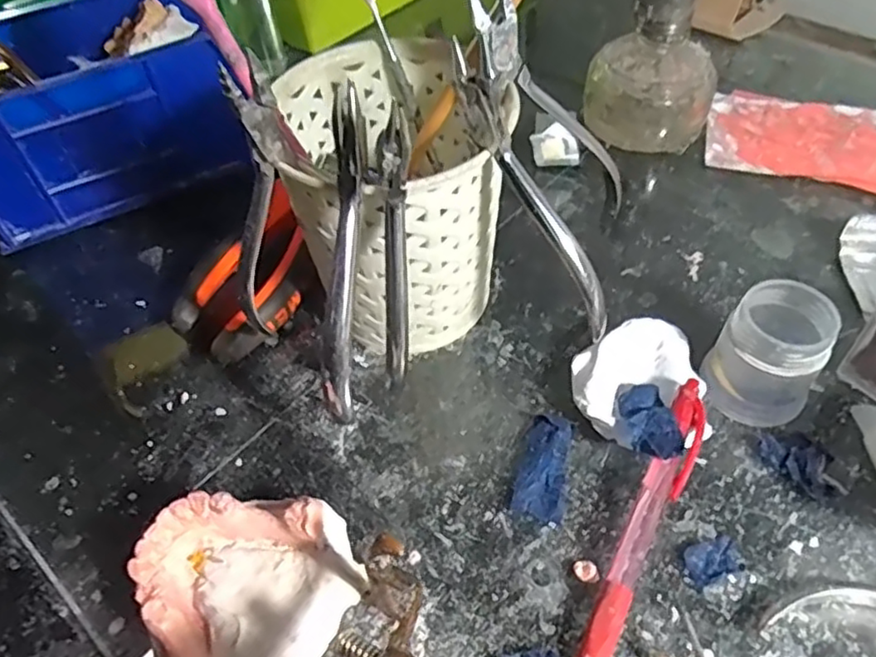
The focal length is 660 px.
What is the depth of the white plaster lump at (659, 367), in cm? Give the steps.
Opposite edges: (578, 409), (686, 336)
Actual span ≈ 5.7 cm
Span in pixels = √((686 - 578)² + (409 - 336)²) = 130 px
Distance = focal length · actual span / span in pixels = 660 · 5.7 / 130 = 28.9 cm
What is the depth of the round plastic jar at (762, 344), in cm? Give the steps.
Opposite edges: (805, 284), (733, 420)
Actual span ≈ 6.5 cm
Span in pixels = √((805 - 733)² + (420 - 284)²) = 154 px
Distance = focal length · actual span / span in pixels = 660 · 6.5 / 154 = 27.9 cm
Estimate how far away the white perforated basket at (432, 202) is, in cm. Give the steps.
Opposite edges: (339, 45), (456, 341)
Actual span ≈ 14.6 cm
Span in pixels = √((456 - 339)² + (341 - 45)²) = 318 px
Distance = focal length · actual span / span in pixels = 660 · 14.6 / 318 = 30.3 cm
